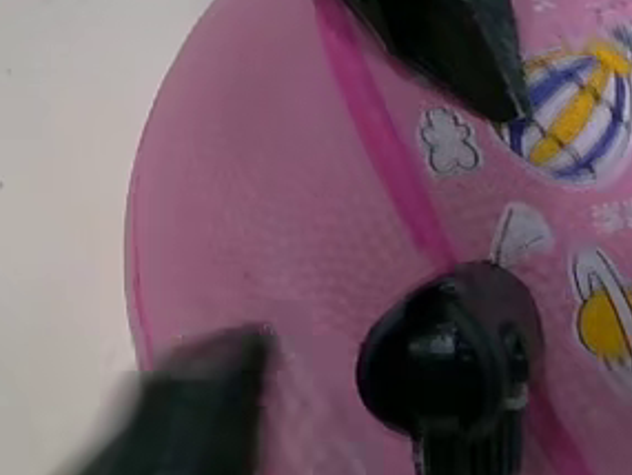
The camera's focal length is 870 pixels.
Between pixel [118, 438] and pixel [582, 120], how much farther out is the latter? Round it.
Pixel [582, 120] sits 0.03m further back.
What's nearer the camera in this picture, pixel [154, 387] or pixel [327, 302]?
pixel [154, 387]
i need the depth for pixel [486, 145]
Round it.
Roughly 0.11m.
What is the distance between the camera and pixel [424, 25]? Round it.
Around 0.11m.
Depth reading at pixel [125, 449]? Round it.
The depth is 0.08m.
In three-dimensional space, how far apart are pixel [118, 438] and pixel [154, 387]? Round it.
Looks like 0.01m.
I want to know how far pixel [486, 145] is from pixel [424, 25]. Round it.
Around 0.02m.
